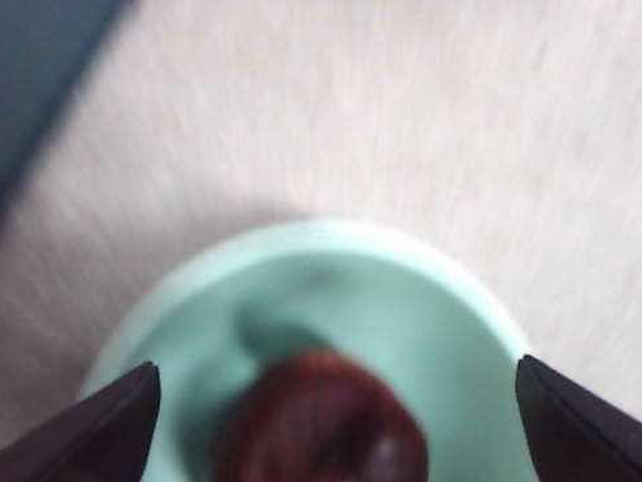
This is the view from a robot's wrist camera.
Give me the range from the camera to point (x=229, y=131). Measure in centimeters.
22.0 cm

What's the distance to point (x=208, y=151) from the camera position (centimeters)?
21.7 cm

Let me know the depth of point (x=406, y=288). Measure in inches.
6.6 in

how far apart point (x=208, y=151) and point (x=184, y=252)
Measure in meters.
0.038 m

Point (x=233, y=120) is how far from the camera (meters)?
0.221 m

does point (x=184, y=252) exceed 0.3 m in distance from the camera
No

